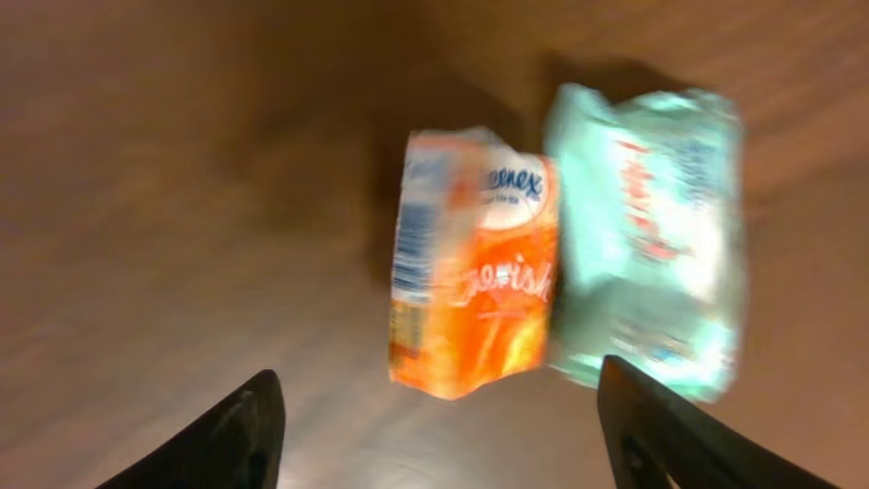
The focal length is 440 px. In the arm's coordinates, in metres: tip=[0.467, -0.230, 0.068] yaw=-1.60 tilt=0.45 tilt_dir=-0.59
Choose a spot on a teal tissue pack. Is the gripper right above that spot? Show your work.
Teal tissue pack: at (644, 151)
Going straight down, the gripper lands at: (402, 358)
Offset right in the image ≈ 0.086 m
Offset up in the image ≈ 0.065 m
Image right, in the arm's axes = (cos(yaw), sin(yaw)) = (cos(-1.60), sin(-1.60)) = (-0.029, -1.000)
Image up, in the arm's axes = (-sin(yaw), cos(yaw)) = (1.000, -0.029)
Move = offset right * image right + offset up * image up = 0.086 * (-0.029, -1.000) + 0.065 * (1.000, -0.029) = (0.063, -0.088) m
New position = tip + move = (0.467, -0.230) + (0.063, -0.088) = (0.530, -0.318) m
Distance to move = sqrt(0.063^2 + (-0.088)^2) = 0.108 m
Lined up (within 0.02 m)? 0.108 >= 0.02, so no
